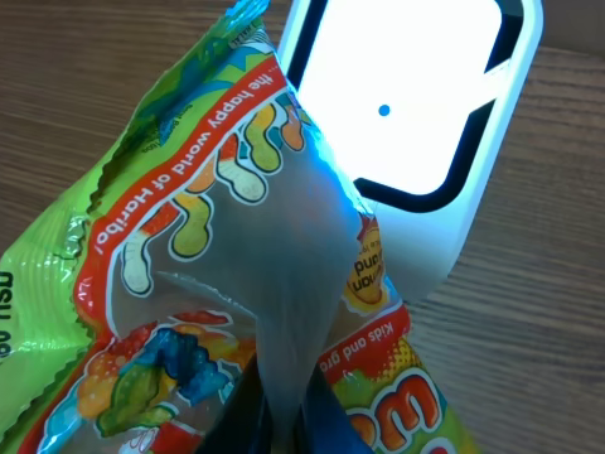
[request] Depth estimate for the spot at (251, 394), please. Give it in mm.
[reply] 71 mm
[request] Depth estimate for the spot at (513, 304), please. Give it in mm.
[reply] 198 mm
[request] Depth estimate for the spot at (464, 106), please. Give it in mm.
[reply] 143 mm
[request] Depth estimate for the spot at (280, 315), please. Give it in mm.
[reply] 75 mm
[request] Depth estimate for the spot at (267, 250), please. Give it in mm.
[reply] 75 mm
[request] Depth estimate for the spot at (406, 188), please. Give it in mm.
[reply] 146 mm
